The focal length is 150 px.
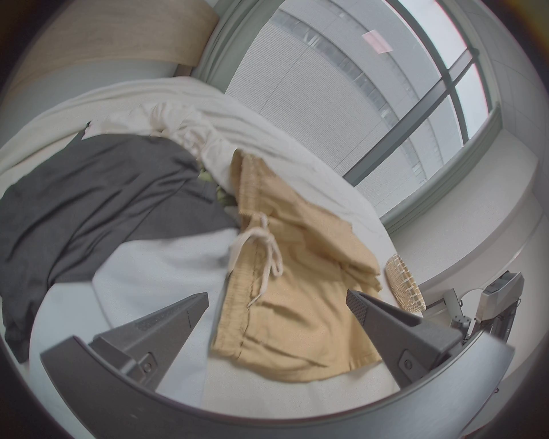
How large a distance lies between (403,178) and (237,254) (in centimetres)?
184.9

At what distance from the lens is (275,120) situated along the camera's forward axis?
1018 mm

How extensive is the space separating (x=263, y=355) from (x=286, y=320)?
0.056 metres

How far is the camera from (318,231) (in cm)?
22.0

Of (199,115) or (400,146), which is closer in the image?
(199,115)

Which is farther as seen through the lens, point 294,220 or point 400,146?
point 400,146

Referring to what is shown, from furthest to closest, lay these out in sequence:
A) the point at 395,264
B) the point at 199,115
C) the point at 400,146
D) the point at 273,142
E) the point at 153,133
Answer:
the point at 400,146, the point at 273,142, the point at 395,264, the point at 199,115, the point at 153,133

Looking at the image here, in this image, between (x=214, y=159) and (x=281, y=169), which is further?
(x=281, y=169)

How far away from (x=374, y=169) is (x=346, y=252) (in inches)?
52.98

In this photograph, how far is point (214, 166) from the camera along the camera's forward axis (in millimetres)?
237

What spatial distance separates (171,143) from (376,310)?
27.7 centimetres

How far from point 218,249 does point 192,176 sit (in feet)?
0.346

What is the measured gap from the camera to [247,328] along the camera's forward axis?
13.4 cm

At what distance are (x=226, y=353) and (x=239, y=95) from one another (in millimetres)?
1309

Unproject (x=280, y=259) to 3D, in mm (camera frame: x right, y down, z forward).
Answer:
(9, 54, 201)

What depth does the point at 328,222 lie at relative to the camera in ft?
1.424

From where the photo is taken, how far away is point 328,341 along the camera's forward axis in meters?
0.191

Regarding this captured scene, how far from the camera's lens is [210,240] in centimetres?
15.4

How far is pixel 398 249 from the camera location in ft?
5.080

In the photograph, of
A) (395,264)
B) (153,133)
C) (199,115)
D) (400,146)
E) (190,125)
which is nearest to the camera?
(153,133)

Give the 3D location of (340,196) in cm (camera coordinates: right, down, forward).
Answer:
(33.2, -11.5, 70.0)

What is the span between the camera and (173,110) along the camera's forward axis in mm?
197

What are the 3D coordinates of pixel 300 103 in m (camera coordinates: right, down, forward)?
(0.199, -0.878, 0.929)
